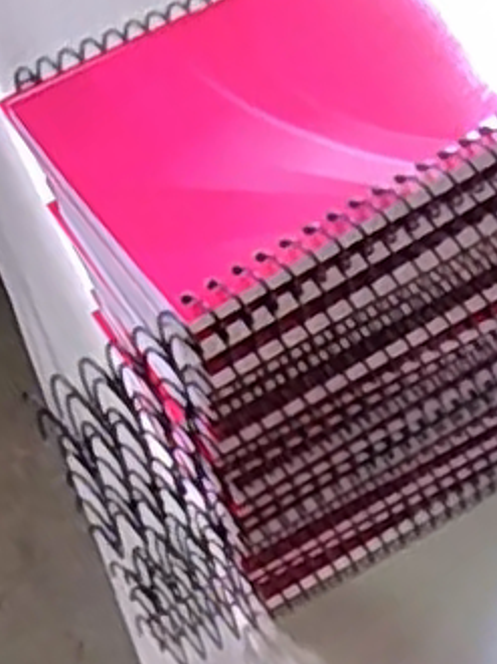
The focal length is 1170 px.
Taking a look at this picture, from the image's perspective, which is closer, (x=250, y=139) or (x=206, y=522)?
(x=250, y=139)

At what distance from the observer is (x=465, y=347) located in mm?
331

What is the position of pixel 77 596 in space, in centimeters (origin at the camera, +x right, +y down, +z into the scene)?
(-17.7, 27.4, 122.7)

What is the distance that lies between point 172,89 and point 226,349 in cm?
6.9

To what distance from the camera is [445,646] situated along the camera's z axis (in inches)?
15.26

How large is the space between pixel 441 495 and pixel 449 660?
53mm

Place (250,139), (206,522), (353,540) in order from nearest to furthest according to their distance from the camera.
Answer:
(250,139) < (206,522) < (353,540)

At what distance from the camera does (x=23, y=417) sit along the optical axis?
132.3cm

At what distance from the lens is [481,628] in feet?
1.280

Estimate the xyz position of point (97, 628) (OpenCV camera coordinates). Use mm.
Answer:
(-154, 302, 1208)

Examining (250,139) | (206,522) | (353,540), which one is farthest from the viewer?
(353,540)

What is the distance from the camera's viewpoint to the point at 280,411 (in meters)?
0.301

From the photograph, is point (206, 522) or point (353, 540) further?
point (353, 540)

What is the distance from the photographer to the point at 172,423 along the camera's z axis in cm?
28.1

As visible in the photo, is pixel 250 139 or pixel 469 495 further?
pixel 469 495

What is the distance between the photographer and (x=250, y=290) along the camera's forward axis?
0.253 m

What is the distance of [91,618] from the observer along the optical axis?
3.985 feet

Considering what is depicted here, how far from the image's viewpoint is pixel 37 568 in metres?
1.245

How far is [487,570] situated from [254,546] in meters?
0.091

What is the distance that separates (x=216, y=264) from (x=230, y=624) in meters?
0.178

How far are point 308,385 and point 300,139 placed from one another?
6.5 cm

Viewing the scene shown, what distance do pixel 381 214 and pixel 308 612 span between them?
17.9cm

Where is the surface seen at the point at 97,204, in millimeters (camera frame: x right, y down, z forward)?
(-36, -30, 276)
